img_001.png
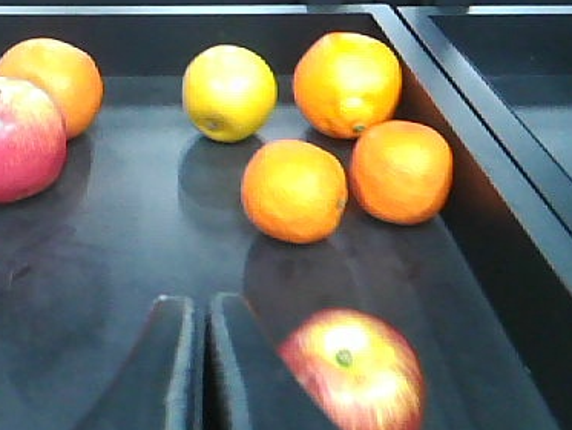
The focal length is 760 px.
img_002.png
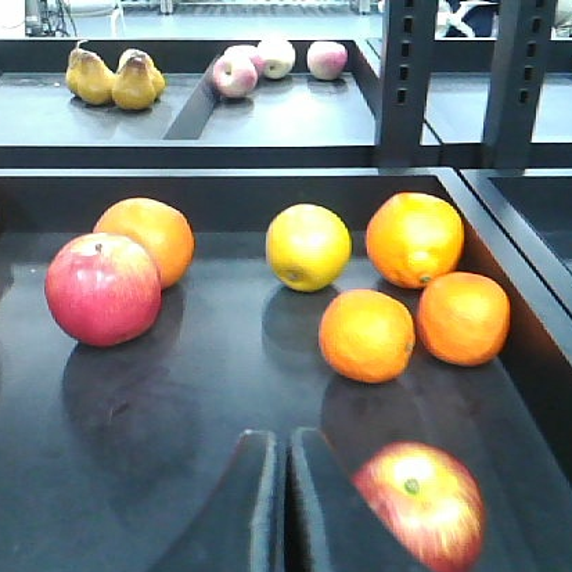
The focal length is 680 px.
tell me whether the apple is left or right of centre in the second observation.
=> left
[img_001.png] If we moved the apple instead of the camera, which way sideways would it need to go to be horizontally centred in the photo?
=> right
